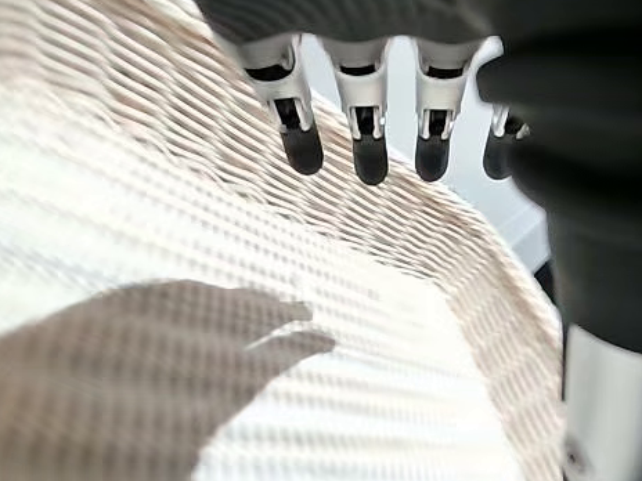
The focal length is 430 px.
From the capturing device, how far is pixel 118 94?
0.721ft

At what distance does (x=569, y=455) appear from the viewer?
0.231 feet

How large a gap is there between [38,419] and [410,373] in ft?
0.537

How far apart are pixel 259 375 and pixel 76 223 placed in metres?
0.087

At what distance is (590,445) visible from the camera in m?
0.065

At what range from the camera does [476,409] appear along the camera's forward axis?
0.239 m

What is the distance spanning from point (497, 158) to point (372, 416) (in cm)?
12.3

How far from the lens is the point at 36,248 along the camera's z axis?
0.158m

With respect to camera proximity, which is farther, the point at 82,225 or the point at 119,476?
the point at 82,225

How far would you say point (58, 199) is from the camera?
0.177 meters

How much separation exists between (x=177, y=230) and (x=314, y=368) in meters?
0.085

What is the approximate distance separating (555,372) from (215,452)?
0.199 metres

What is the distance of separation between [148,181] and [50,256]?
0.062 meters

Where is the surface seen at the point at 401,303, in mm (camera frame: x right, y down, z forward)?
(52, 40, 270)

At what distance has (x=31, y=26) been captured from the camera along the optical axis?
7.74 inches

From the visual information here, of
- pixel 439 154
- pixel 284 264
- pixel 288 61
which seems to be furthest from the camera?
pixel 284 264

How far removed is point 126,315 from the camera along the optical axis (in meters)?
0.158

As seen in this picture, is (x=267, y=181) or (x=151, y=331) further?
(x=267, y=181)

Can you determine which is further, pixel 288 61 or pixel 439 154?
pixel 439 154

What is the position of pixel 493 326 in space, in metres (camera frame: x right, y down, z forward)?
(0.118, 0.059, 0.281)

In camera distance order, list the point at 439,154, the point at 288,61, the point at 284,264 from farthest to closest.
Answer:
1. the point at 284,264
2. the point at 439,154
3. the point at 288,61

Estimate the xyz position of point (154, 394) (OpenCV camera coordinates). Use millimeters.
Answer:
(-54, 51, 144)

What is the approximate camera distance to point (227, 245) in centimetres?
21.3
